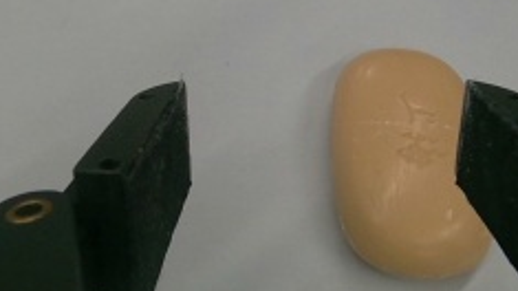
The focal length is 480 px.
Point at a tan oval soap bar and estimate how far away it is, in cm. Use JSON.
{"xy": [417, 234], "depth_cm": 15.2}
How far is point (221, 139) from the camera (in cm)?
19.2
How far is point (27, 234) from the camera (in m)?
0.062
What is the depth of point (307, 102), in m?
0.204
